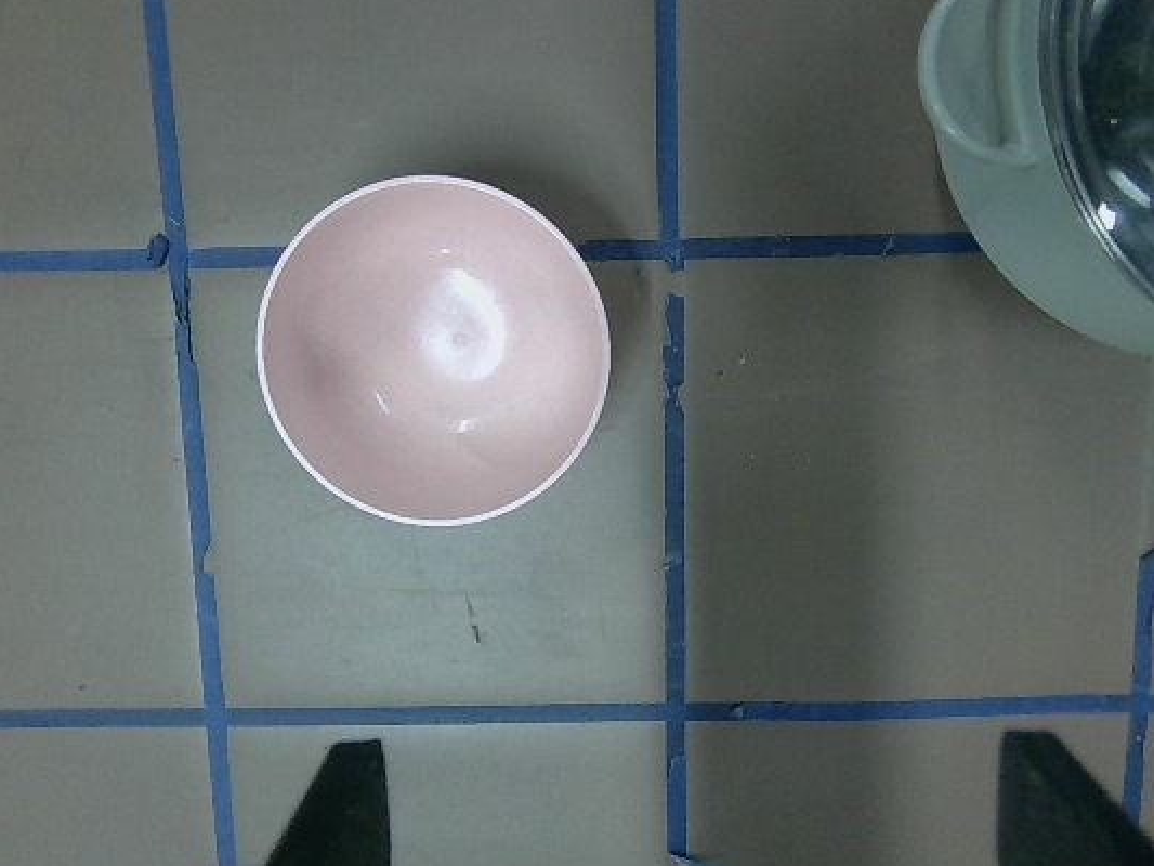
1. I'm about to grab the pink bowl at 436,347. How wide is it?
Approx. 0.148 m.
